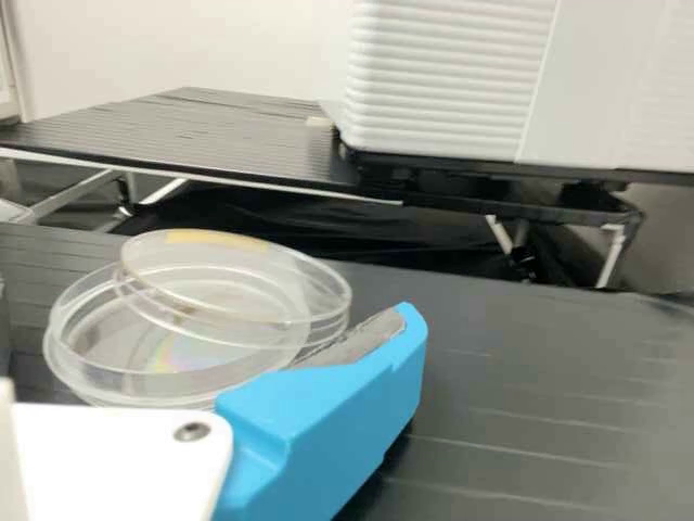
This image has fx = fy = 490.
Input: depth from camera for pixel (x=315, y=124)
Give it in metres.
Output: It's 0.778 m away.
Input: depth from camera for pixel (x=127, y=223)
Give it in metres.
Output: It's 0.802 m away.
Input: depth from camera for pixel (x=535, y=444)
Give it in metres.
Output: It's 0.151 m away.
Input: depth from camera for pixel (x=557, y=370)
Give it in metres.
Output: It's 0.188 m away.
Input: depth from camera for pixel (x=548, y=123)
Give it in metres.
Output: It's 0.357 m away.
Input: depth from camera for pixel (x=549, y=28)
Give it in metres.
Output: It's 0.324 m away.
